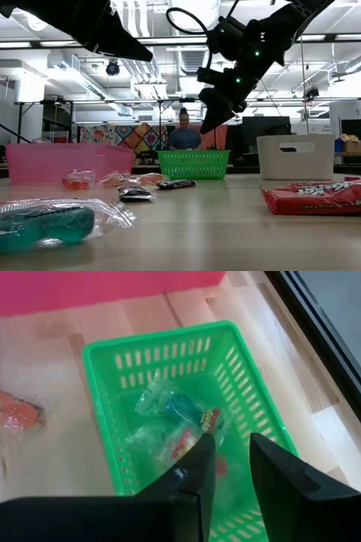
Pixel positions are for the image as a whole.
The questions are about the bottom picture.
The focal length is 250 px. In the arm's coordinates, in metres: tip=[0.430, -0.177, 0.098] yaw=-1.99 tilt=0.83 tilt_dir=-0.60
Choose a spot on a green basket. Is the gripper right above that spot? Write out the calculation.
Green basket: at (163, 414)
Where the gripper would land: (203, 482)
Error right in the picture: about -0.036 m
Error up in the picture: about 0.052 m
Picture right, in the arm's axes = (cos(yaw), sin(yaw)) = (cos(-1.99), sin(-1.99)) = (-0.407, -0.913)
Picture up, in the arm's axes = (-sin(yaw), cos(yaw)) = (0.913, -0.407)
Move = error right * picture right + error up * picture up = -0.036 * (-0.407, -0.913) + 0.052 * (0.913, -0.407) = (0.062, 0.012) m
Goal = tip + move = (0.430, -0.177) + (0.062, 0.012) = (0.492, -0.165) m
Distance to move = sqrt(0.062^2 + 0.012^2) = 0.063 m
Lined up (within 0.02 m)? 0.063 >= 0.02, so no
